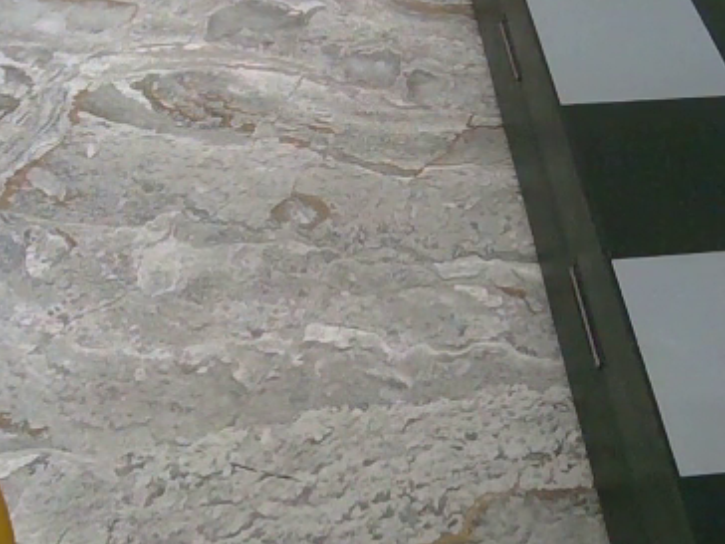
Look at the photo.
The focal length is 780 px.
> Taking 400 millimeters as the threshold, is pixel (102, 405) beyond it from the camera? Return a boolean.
False
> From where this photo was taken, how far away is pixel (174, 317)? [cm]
17.7 centimeters.
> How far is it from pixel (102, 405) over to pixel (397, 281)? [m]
0.069 meters.
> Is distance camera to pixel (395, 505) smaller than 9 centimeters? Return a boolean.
False
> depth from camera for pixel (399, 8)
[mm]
235 millimeters.
